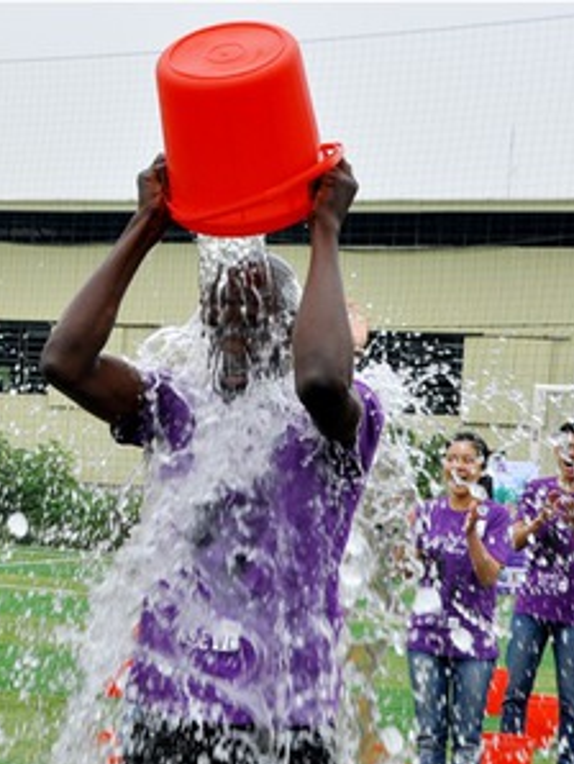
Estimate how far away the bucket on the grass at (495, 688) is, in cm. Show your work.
Edges: (502, 667), (491, 716)
Real size ≈ 40.9 cm
Size in pixels = √((502 - 491)² + (716 - 667)²) = 50 px
Focal length ≈ 1400 px
Distance from the camera = focal length × real size / size in pixels = 1400 × 40.9 / 50 = 1145.2 cm
